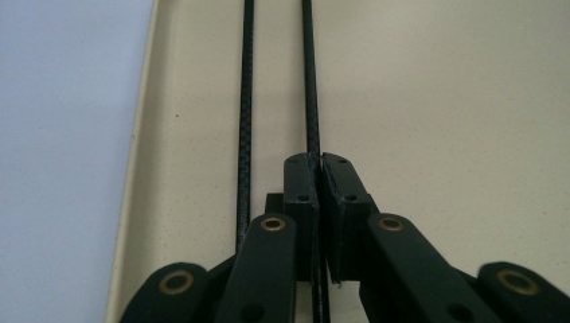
Input: Looking at this photo, what's the depth of point (x=472, y=299)? Report lengths in cm.
Output: 4.7 centimetres
Input: Which one is deeper in the image, point (x=523, y=179) or point (x=326, y=170)?
Output: point (x=523, y=179)
Input: what depth is point (x=550, y=240) at
Report lengths in cm.
Output: 11.7 centimetres
Input: Depth of point (x=139, y=206) from the viewer? Report lengths in cm.
Output: 10.2 centimetres
Input: For this image, is point (x=554, y=136) less than 30 centimetres away from the camera?
Output: yes
Input: What's the depth to point (x=539, y=18)? Report lengths in cm.
Output: 20.2 centimetres
